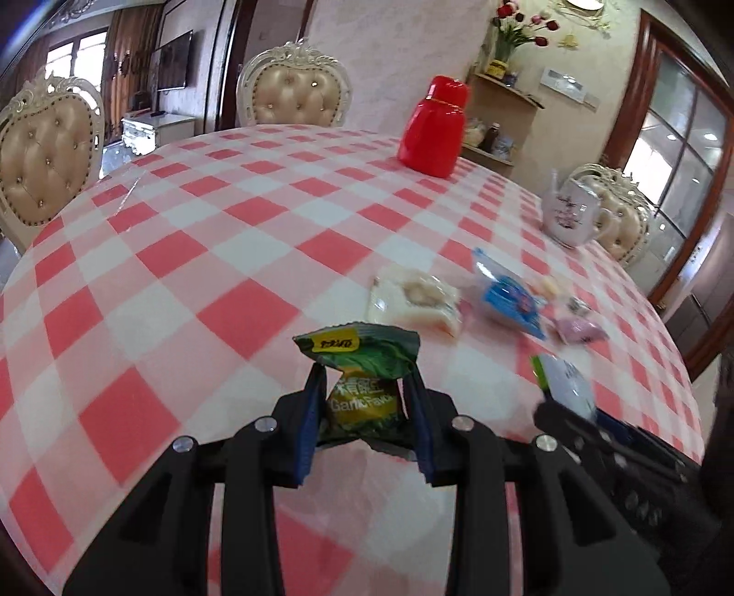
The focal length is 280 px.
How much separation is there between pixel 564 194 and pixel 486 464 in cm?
62.8

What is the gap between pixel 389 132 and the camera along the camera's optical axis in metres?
1.21

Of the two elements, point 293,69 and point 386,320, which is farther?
point 293,69

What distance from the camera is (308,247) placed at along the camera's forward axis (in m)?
0.26

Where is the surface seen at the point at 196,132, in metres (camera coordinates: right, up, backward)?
(-1.704, 1.711, -2.088)

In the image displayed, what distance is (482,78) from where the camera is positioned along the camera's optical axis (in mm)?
890

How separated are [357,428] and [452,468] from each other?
4.1 cm

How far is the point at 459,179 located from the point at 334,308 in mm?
566

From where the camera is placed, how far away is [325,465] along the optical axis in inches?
5.05

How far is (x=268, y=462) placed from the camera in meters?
0.07

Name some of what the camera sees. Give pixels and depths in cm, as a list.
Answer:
- green garlic packet (363, 385): 10.0 cm
- worktop (152, 284): 17.9 cm

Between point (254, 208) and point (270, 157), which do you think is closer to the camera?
point (254, 208)

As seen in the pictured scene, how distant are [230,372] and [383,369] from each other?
0.10 metres

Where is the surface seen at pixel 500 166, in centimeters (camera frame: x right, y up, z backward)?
(67.8, 68.6, -119.3)

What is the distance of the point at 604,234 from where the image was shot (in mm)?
936

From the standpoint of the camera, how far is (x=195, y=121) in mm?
2013

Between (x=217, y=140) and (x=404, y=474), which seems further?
(x=217, y=140)

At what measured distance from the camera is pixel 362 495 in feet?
0.39
